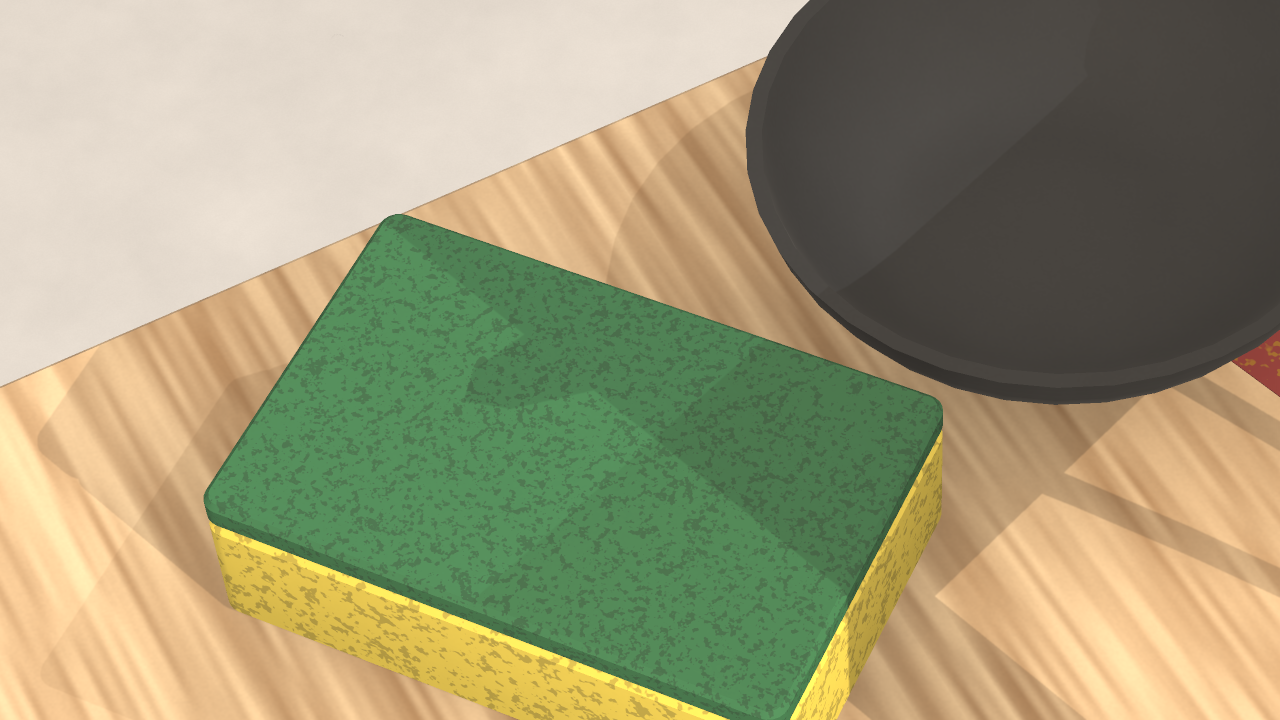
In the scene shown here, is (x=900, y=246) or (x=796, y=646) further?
(x=900, y=246)

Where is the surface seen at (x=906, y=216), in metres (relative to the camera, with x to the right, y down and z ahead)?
(0.050, -0.027, 0.719)

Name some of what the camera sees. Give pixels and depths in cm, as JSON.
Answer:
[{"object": "bowl", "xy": [1030, 185], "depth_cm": 72.2}]

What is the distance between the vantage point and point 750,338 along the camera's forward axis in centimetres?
66.6

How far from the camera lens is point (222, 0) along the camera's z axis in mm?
1954

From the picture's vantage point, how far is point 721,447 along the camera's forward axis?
652mm

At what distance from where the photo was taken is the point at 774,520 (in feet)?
2.108

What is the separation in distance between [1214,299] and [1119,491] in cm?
4.3

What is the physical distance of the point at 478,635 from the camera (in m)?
0.642

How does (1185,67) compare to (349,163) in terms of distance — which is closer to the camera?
(1185,67)

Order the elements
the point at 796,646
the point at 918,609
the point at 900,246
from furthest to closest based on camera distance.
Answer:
the point at 900,246 → the point at 918,609 → the point at 796,646

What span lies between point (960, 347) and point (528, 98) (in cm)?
121.8

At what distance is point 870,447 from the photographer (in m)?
0.650

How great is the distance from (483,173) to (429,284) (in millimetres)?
1201

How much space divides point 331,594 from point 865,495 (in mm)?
93

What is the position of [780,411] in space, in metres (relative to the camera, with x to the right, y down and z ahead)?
(0.024, 0.009, 0.656)

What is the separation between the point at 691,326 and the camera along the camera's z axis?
2.193ft

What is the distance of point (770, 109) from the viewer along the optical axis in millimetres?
704
